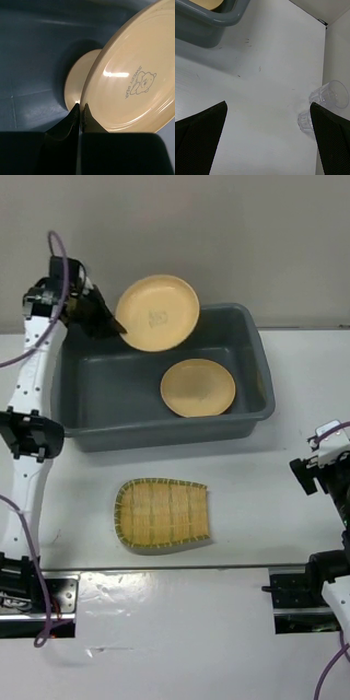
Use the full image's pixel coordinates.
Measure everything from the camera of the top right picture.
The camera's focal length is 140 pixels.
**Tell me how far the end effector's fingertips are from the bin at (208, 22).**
18.6 cm

